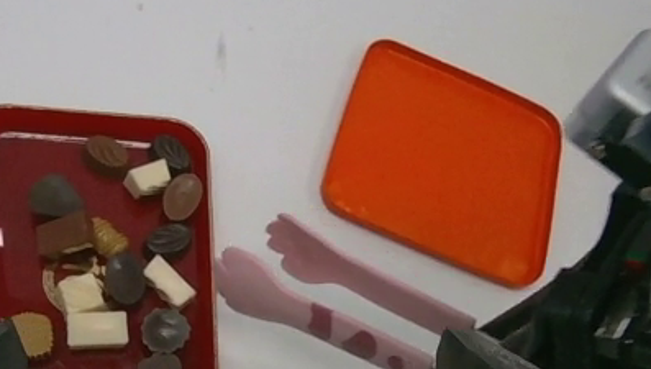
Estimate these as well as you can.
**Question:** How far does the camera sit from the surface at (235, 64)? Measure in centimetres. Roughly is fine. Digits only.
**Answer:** 58

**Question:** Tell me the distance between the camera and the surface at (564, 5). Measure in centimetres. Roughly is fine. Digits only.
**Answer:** 75

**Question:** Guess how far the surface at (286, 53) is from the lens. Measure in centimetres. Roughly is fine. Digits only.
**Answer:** 61

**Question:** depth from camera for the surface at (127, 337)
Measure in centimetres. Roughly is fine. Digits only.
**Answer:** 44

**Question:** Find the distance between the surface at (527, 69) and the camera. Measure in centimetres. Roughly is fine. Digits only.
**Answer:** 69

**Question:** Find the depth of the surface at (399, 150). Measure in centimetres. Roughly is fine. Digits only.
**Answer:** 59

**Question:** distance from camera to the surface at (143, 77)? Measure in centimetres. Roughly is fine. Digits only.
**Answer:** 55

